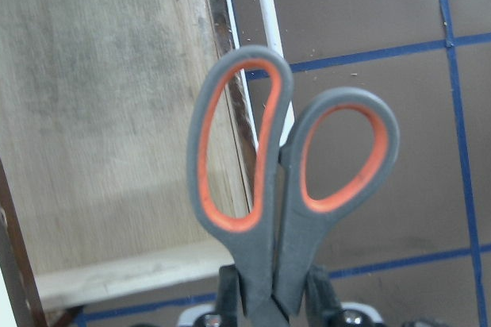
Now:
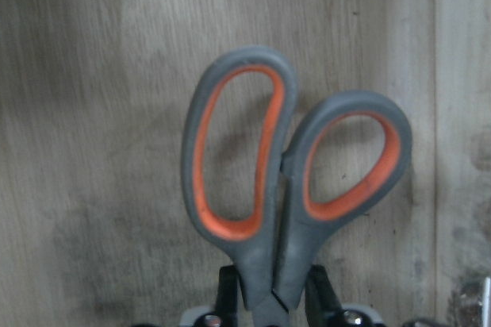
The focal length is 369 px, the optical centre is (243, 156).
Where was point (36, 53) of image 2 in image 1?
out of view
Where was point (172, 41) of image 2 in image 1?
out of view
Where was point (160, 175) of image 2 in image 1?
[68, 3]
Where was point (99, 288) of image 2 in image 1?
[36, 74]
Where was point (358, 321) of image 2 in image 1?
on the gripper
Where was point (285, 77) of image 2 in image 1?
moved
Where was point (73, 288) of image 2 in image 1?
[21, 74]
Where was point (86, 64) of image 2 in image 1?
out of view
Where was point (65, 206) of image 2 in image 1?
[15, 24]
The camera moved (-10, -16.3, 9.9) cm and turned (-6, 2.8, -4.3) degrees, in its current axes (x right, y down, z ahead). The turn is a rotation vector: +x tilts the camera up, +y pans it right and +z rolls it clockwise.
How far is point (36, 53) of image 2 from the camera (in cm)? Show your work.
In image 1: out of view, so can't triangulate
Estimated depth ~ 14.5 cm
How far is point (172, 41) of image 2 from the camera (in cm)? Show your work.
In image 1: out of view, so can't triangulate
Estimated depth ~ 15.0 cm
